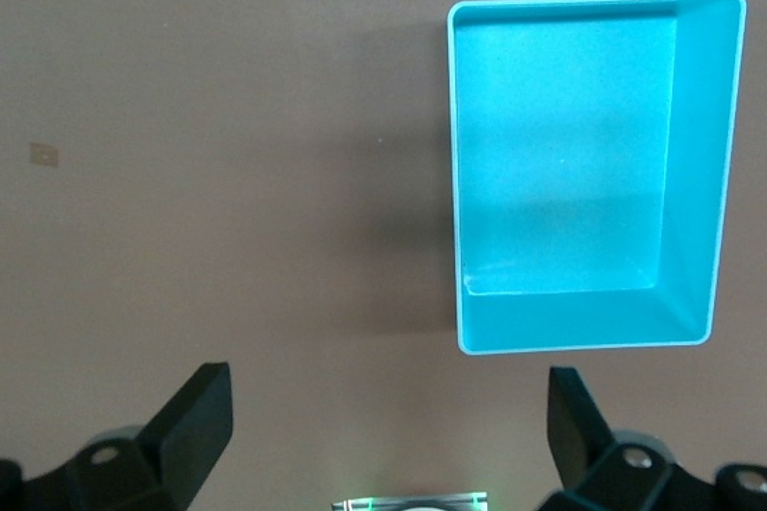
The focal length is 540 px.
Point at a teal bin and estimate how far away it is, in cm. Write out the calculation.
Pixel: (596, 102)
Endpoints: (454, 177), (728, 168)
Span in the image = sqrt((728 - 454)**2 + (177 - 168)**2) = 274 px
Real span ~ 25.6 cm
Distance from the camera = focal length * real span / span in the image = 540 * 25.6 / 274 = 50.5 cm
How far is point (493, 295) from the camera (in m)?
0.60
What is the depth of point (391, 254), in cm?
59.1
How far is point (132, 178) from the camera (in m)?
0.57
